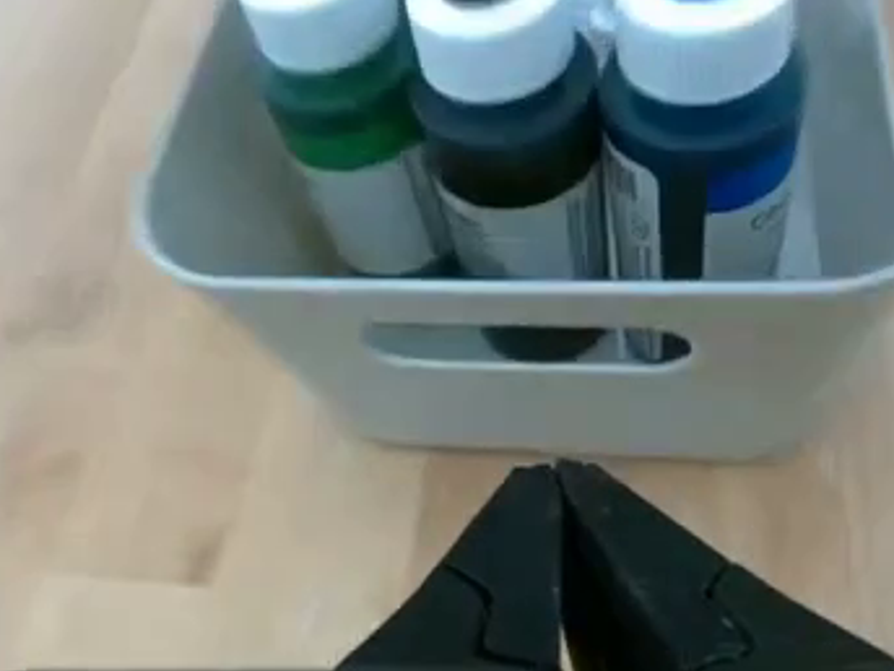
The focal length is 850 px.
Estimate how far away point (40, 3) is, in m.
0.339
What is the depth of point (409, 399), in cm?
18.1
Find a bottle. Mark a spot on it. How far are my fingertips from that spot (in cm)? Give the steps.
Where the fingertips would meet: at (547, 484), depth ≈ 11.0 cm
Bottle: at (702, 84), depth ≈ 13.4 cm
Ahead = object depth − fingertip depth = 13.4 − 11.0 = 2.4 cm
Right of the fingertips ≈ 2.7 cm
Down from the fingertips ≈ -5.9 cm
Total distance = √(ahead² + right² + down²) = √(2.4² + 2.7² + (-5.9)²) = 6.9 cm
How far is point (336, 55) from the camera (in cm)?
14.8
